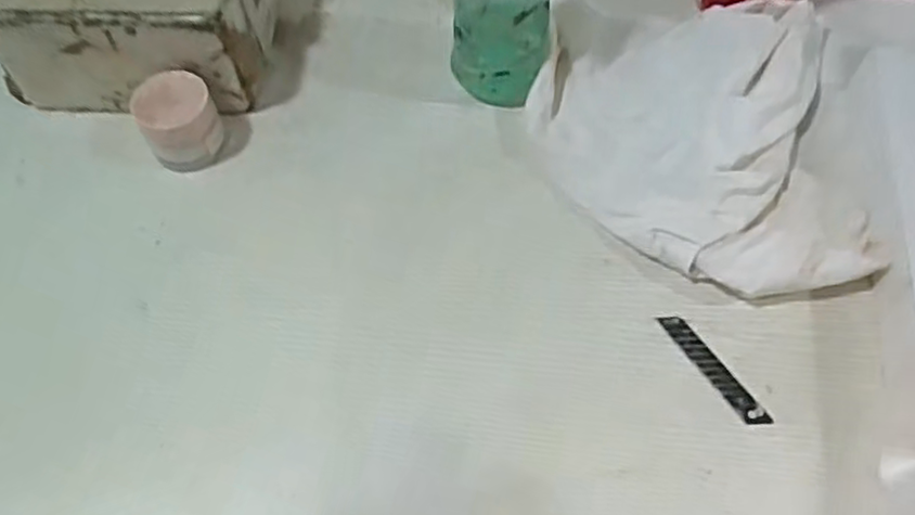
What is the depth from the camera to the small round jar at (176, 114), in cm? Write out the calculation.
Edge pixels: (156, 74), (203, 168)
Physical span across the line of sight ≈ 8.7 cm
Span in pixels = √((203 - 156)² + (168 - 74)²) = 105 px
Focal length ≈ 710 px
Distance = focal length × physical span / span in pixels = 710 × 8.7 / 105 = 58.8 cm
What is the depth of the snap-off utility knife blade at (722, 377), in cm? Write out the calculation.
Edge pixels: (665, 316), (763, 425)
Physical span across the line of sight ≈ 10.2 cm
Span in pixels = √((763 - 665)² + (425 - 316)²) = 147 px
Distance = focal length × physical span / span in pixels = 710 × 10.2 / 147 = 49.3 cm
